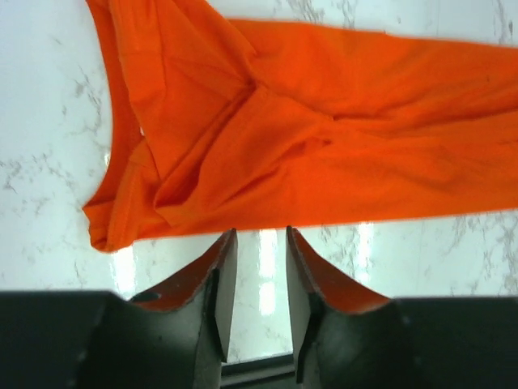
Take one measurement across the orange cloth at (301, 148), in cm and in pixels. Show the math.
Physical size: about 19.9 cm
Endpoints: (301, 23), (301, 224)
Size in pixels = 224 - 23 = 201 px
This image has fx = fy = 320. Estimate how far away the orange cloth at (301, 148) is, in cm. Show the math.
Depth = focal length * physical size / size in pixels = 320 * 19.9 / 201 = 31.7 cm
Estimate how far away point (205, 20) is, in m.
0.28
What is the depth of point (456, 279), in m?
0.42
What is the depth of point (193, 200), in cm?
28.4
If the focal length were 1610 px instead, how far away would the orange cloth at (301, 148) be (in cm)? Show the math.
Depth = focal length * physical size / size in pixels = 1610 * 19.9 / 201 = 159.4 cm
